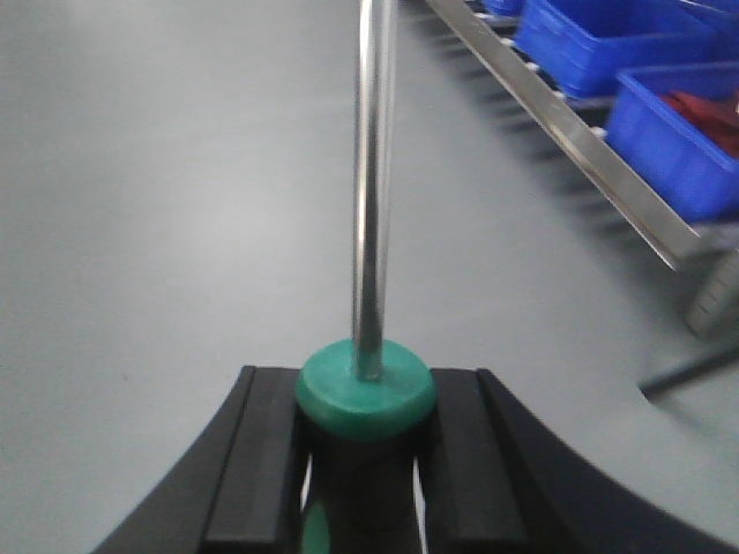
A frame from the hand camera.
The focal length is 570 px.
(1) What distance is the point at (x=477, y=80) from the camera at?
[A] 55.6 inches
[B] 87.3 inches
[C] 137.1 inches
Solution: [B]
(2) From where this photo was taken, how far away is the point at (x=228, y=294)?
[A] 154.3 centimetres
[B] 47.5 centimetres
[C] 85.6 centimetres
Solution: [A]
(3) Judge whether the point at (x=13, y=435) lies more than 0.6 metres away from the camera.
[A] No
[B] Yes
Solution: [B]
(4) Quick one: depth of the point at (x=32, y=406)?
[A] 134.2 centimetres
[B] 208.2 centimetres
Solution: [A]
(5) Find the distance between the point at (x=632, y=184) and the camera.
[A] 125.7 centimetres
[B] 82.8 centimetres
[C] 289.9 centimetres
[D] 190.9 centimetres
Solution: [A]
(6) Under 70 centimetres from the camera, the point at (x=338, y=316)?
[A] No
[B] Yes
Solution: [A]
